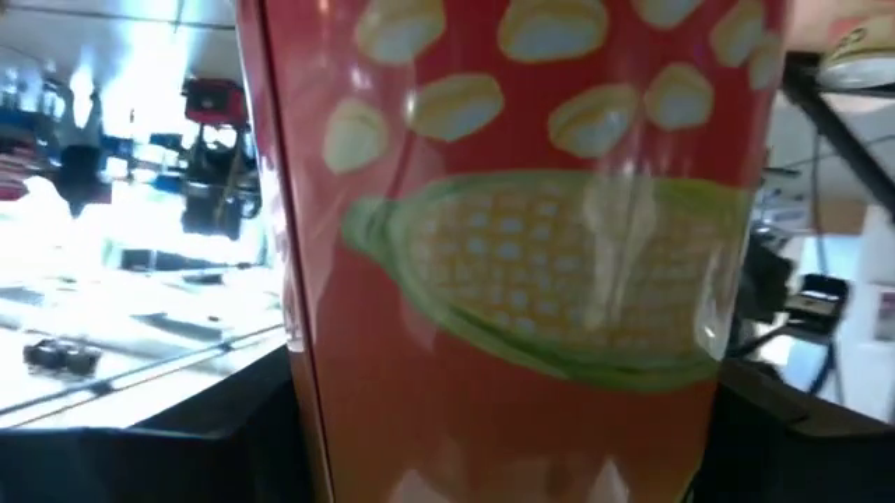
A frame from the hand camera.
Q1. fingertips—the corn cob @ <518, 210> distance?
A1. Looks like 6cm.

